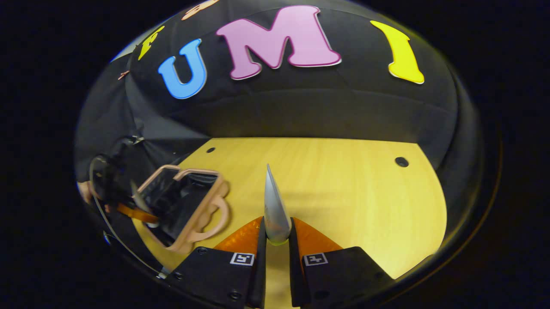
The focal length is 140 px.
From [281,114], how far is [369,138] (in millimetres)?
360

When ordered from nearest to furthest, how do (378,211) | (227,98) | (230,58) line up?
1. (378,211)
2. (230,58)
3. (227,98)

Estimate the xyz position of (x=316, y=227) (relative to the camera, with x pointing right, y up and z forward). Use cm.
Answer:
(8.9, -17.5, 26.0)

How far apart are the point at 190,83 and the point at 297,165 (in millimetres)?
585

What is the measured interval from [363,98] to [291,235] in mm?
452

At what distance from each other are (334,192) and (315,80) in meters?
0.368

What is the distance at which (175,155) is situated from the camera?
75.1 cm

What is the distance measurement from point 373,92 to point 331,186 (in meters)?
0.353

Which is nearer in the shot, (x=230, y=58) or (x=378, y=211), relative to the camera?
(x=378, y=211)

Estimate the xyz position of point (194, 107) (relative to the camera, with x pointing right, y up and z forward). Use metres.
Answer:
(-0.402, 0.280, 0.541)

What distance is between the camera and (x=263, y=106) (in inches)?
18.54

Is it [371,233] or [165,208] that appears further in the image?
[165,208]

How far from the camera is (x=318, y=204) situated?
0.308m

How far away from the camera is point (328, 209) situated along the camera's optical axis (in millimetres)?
290

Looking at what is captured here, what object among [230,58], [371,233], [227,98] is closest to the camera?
[371,233]

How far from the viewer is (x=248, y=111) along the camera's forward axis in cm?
50.8

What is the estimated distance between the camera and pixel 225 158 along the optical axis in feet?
1.925

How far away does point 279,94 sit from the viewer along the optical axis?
410 mm

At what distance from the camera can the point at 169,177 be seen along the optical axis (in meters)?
0.428

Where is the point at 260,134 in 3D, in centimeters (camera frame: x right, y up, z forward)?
(-7.2, 12.0, 60.9)

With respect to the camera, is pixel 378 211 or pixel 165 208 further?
pixel 165 208

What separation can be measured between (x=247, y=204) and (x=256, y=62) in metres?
0.488

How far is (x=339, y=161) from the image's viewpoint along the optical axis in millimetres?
408
